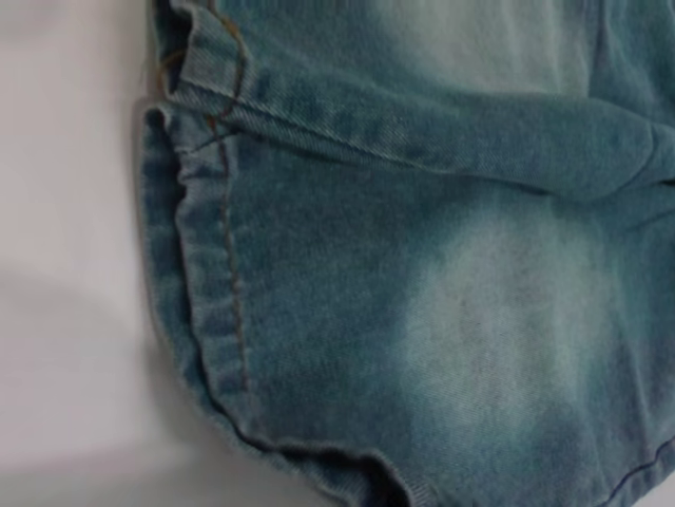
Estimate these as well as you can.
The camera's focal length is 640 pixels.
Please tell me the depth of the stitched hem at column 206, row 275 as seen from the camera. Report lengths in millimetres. The stitched hem at column 206, row 275 sits about 181 mm away.
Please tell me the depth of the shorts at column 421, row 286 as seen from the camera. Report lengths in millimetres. The shorts at column 421, row 286 sits about 242 mm away.
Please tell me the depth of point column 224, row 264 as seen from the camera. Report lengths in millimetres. Point column 224, row 264 sits about 185 mm away.
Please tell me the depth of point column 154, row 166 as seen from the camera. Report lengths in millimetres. Point column 154, row 166 sits about 174 mm away.
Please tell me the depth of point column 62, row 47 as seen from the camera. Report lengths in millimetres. Point column 62, row 47 sits about 165 mm away.
